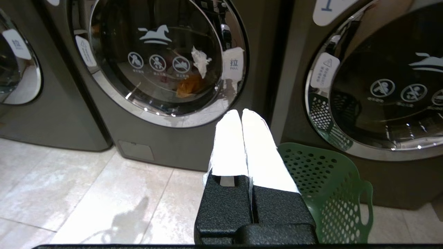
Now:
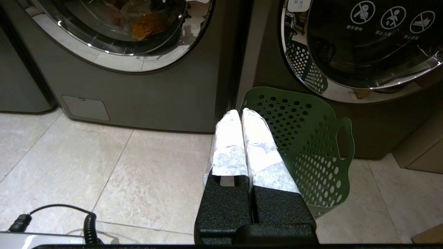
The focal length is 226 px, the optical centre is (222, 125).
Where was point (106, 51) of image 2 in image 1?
[156, 111]
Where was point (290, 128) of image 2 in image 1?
[317, 178]
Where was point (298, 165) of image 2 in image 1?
[325, 213]
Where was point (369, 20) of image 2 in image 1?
[390, 94]
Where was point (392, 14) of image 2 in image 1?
[412, 90]
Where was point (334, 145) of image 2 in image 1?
[357, 206]
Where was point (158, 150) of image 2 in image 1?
[195, 189]
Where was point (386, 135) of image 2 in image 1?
[419, 188]
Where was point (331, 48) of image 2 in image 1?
[353, 114]
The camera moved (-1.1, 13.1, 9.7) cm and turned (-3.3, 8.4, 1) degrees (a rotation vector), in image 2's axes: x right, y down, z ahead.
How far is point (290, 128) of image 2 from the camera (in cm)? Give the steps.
In image 1: (317, 178)
Lens distortion: small
With the camera's turn undone = (317, 178) rotated by (3.3, -8.4, -1) degrees = (280, 161)
Disparity in y = 161 - 128 = 33 px
Pixels from centre = 161 - 125 = 36 px
Depth = (focal length × move down - pixels from centre × move ahead) / disparity = (226 × 13.1 - 36 × 9.7) / 33 = (2960.6 - 349.2) / 33 = 2611.4 / 33 = 79.1 cm
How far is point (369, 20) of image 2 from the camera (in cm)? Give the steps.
In image 1: (390, 94)
Lens distortion: small
With the camera's turn undone = (390, 94) rotated by (3.3, -8.4, -1) degrees = (344, 82)
Disparity in y = 82 - 20 = 62 px
Pixels from centre = 82 - 125 = -43 px
Depth = (focal length × move down - pixels from centre × move ahead) / disparity = (226 × 13.1 - (-43) × 9.7) / 62 = (2960.6 - (-417.1)) / 62 = 3377.7 / 62 = 54.5 cm
